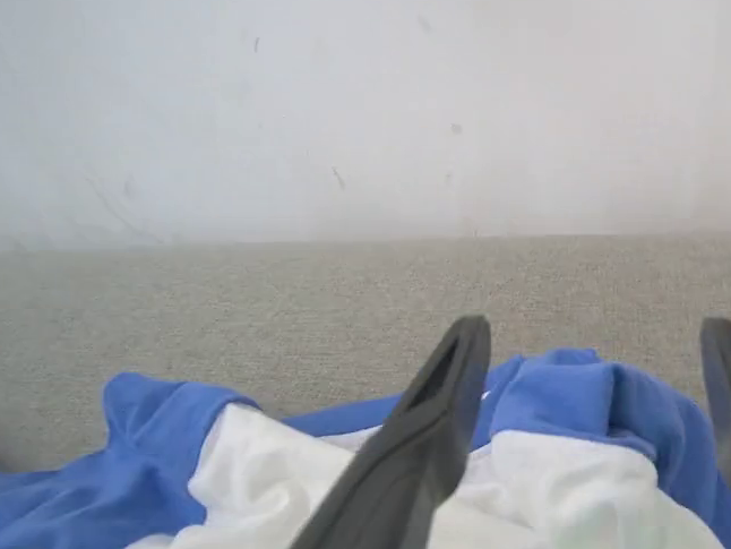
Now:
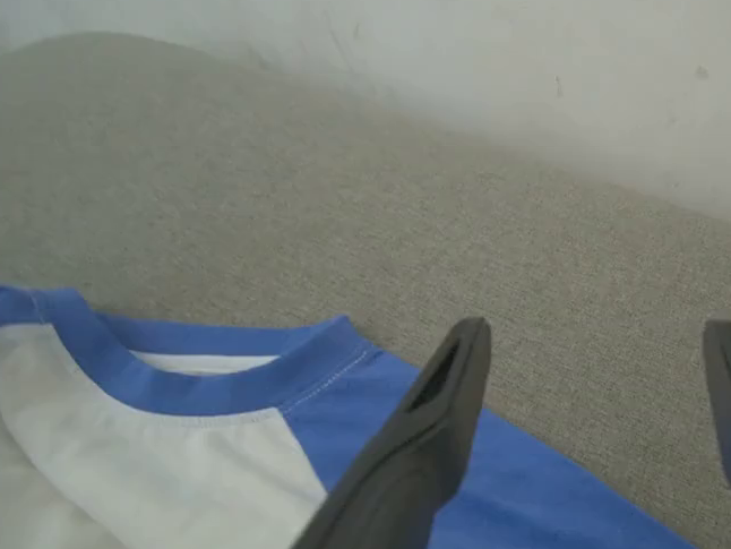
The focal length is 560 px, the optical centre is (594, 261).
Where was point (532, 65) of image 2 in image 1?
[310, 161]
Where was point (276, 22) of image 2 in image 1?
[43, 199]
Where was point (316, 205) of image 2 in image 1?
[110, 330]
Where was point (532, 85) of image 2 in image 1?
[317, 180]
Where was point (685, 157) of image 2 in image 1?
[473, 200]
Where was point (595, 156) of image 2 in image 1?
[397, 227]
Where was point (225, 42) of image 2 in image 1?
out of view
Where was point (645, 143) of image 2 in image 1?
[435, 199]
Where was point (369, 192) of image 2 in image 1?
[166, 304]
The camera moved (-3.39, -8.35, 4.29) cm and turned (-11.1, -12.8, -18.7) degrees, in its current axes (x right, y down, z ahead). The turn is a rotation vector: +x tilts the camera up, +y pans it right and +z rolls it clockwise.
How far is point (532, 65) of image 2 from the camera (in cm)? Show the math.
Same point in image 1: (310, 161)
Lens distortion: small
Without the rotation = (310, 161) rotated by (11.1, 12.8, 18.7) degrees = (501, -10)
Parallax in y = -10 - 65 = -75 px
Pixels from centre = -10 - 261 = -271 px
Depth = (focal length * move down - pixels from centre * move ahead) / parallax = (560 * (-8.35) - (-271) * 4.29) / (-75) = (-4676 - (-1162.59)) / (-75) = -3513.41 / (-75) = 46.8 cm
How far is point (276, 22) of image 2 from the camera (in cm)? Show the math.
Same point in image 1: (43, 199)
Lens distortion: too large to triangulate
Estimated depth ≈ 57.1 cm
